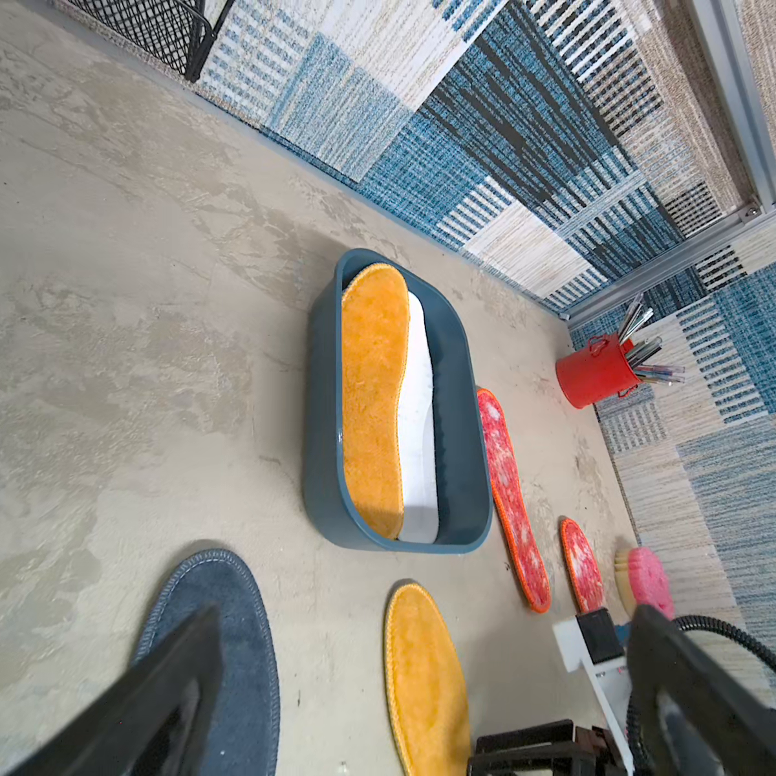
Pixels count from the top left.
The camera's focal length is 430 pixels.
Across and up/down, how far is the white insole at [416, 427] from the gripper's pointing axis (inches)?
left by 0.5 inches and down by 5.7 inches
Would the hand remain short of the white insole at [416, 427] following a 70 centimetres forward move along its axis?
no
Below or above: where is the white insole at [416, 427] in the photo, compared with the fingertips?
above
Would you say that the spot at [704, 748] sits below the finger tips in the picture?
yes
